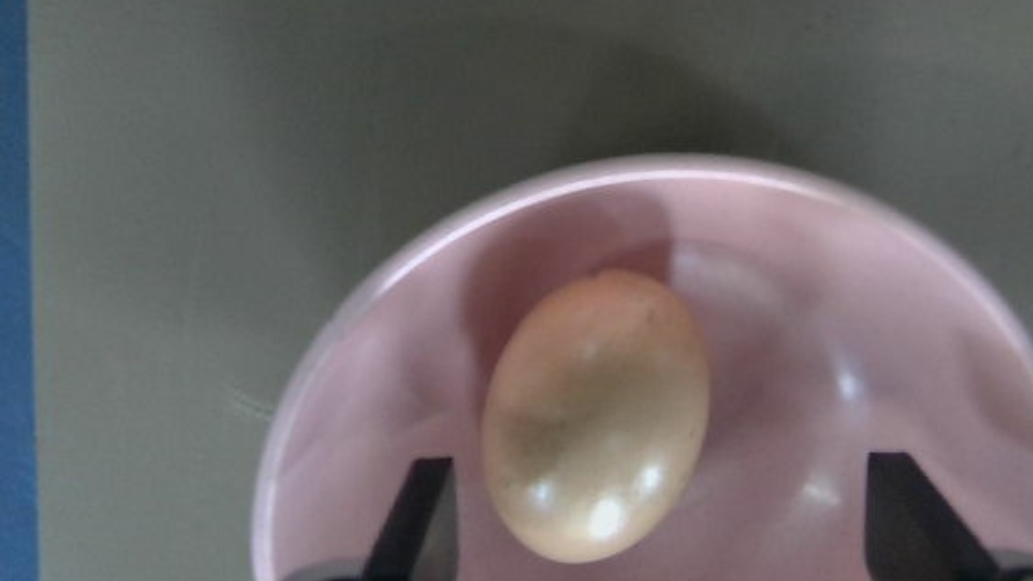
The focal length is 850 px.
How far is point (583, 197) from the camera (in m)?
0.162
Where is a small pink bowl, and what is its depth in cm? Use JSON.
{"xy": [881, 332], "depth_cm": 16.0}
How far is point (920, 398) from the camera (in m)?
0.161
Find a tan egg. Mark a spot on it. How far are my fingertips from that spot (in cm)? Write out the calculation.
Where the fingertips would meet: pixel (656, 490), depth ≈ 16.0 cm
Tan egg: pixel (596, 411), depth ≈ 15.4 cm
Ahead = object depth - fingertip depth = 15.4 - 16.0 = -0.6 cm
Right of the fingertips ≈ -1.1 cm
Down from the fingertips ≈ -1.7 cm
Straight-line distance = √(ahead² + right² + down²) = √((-0.6)² + (-1.1)² + (-1.7)²) = 2.1 cm
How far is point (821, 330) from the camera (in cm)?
17.4
